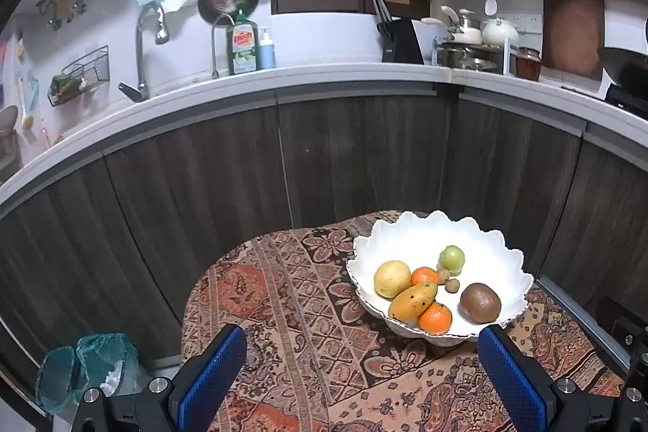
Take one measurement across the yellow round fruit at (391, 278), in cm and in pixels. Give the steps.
Real span: about 6.1 cm
Endpoints: (374, 291), (408, 266)
Span in pixels = sqrt((408 - 374)^2 + (291 - 266)^2) = 42 px
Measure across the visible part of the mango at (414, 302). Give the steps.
Real span: about 3.8 cm
Endpoints: (402, 292), (425, 311)
Span in pixels = sqrt((425 - 402)^2 + (311 - 292)^2) = 30 px
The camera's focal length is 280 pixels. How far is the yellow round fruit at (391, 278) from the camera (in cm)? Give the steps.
Distance from the camera = focal length * real span / span in pixels = 280 * 6.1 / 42 = 40.7 cm
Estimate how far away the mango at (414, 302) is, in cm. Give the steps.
Distance from the camera = focal length * real span / span in pixels = 280 * 3.8 / 30 = 35.5 cm
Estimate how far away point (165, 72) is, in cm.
68.5
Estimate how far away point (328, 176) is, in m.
0.643
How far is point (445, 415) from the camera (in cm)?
27.7
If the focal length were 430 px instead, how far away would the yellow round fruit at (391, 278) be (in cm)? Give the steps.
Distance from the camera = focal length * real span / span in pixels = 430 * 6.1 / 42 = 62.5 cm
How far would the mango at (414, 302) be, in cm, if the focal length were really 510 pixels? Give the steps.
Distance from the camera = focal length * real span / span in pixels = 510 * 3.8 / 30 = 64.6 cm
